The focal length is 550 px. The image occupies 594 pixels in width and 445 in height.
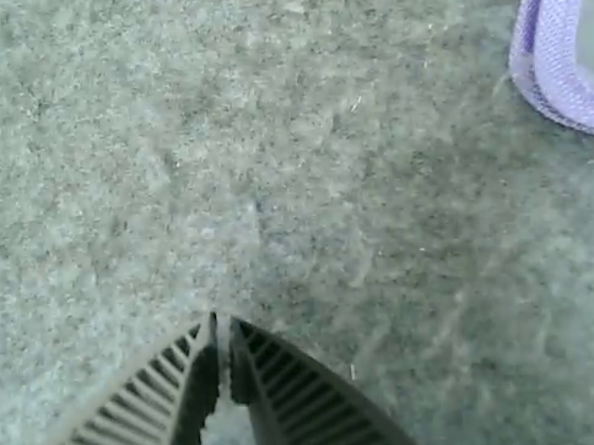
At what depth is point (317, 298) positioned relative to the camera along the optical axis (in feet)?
0.510

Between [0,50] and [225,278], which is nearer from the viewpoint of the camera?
[225,278]

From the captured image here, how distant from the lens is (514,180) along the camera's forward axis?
16.1 cm

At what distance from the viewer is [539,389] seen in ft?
0.472

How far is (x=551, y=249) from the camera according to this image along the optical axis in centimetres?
15.5

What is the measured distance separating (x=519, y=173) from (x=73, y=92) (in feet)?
0.461

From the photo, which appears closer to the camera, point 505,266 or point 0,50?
point 505,266

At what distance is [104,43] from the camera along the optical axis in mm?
184

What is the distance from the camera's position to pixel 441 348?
149mm

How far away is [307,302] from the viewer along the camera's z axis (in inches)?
6.11

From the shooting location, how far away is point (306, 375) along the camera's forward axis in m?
0.111

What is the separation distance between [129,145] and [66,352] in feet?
0.216

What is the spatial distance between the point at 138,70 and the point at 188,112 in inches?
0.94

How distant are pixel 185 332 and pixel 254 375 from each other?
0.018 meters

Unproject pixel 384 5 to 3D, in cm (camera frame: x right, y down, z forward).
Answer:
(2.8, -6.9, 18.1)

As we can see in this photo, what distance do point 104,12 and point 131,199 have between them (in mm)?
69

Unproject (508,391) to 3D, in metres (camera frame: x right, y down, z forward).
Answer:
(0.054, 0.043, 0.144)

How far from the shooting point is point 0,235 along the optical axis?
168 mm

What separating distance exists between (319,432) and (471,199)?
9.0 centimetres

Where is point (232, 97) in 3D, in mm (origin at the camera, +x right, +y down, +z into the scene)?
(-20, -39, 175)
